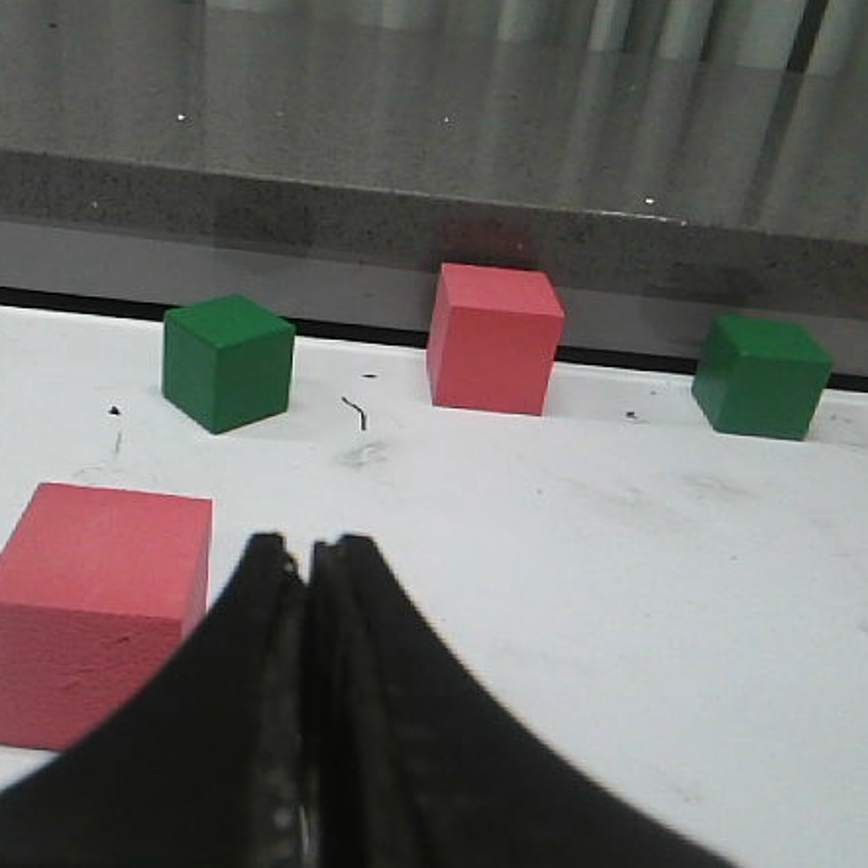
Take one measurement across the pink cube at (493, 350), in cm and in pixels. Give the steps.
True size ≈ 8.0 cm
Edges: (487, 408), (502, 267)
Size in pixels = √((502 - 487)² + (408 - 267)²) = 142 px
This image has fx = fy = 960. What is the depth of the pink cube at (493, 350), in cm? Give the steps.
Distance from the camera = focal length · true size / size in pixels = 960 · 8.0 / 142 = 54.1 cm
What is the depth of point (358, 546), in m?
0.117
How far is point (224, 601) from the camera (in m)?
0.103
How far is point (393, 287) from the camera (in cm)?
57.0
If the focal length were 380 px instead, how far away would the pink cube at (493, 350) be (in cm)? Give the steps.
Distance from the camera = focal length · true size / size in pixels = 380 · 8.0 / 142 = 21.4 cm
